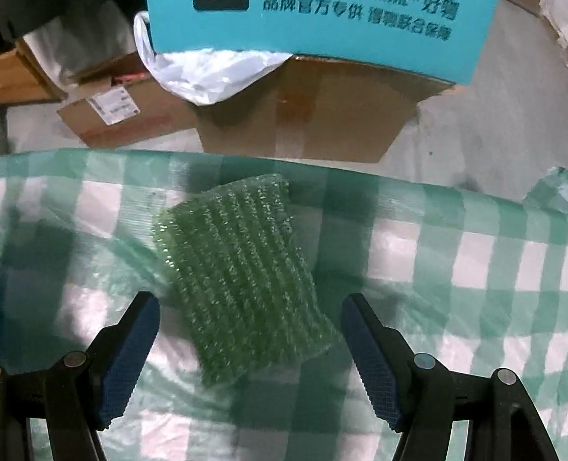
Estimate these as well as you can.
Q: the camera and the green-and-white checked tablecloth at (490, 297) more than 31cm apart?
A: No
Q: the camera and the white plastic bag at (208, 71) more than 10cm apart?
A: Yes
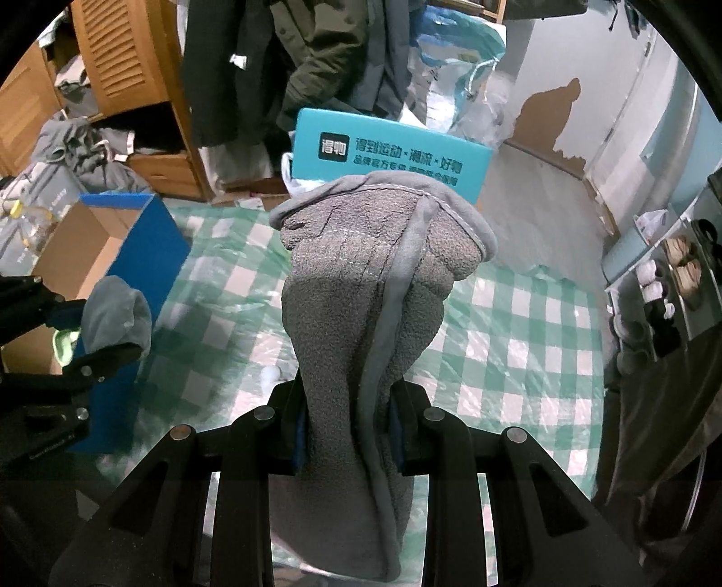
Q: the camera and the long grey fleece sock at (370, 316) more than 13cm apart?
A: No
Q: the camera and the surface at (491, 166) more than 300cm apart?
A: No
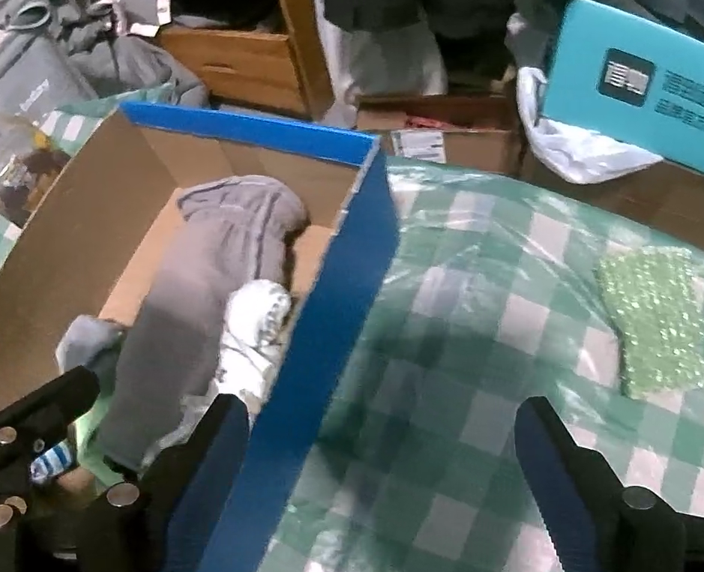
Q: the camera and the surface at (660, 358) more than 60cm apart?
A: No
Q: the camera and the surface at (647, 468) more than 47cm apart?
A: No
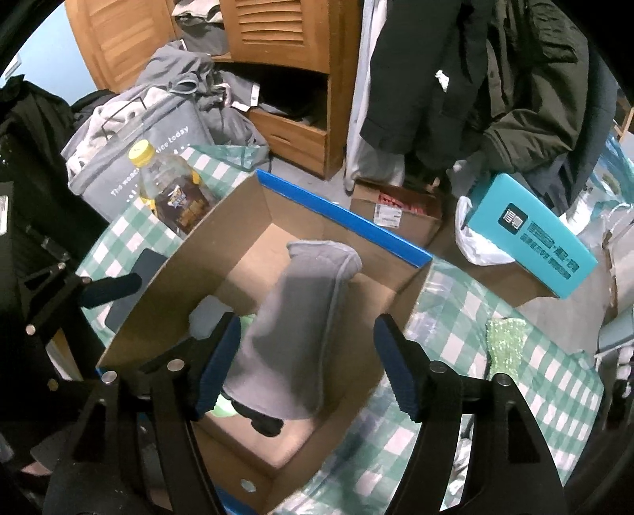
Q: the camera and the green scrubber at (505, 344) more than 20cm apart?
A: Yes
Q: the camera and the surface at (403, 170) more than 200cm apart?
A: No
